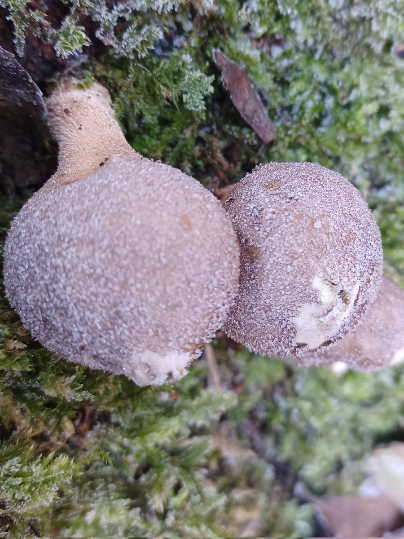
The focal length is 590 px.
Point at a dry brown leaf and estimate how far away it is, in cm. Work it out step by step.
Location: (244, 97)
Opposite edges: (216, 49), (271, 141)
Size in pixels = sqrt((271 - 216)^2 + (141 - 49)^2) = 107 px
Physical size: about 1.5 cm
Depth = focal length * physical size / size in pixels = 590 * 1.5 / 107 = 8.3 cm
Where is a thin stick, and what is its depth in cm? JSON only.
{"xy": [212, 367], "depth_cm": 10.1}
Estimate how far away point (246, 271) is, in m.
0.071
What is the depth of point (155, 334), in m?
0.065
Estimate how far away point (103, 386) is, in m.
0.082
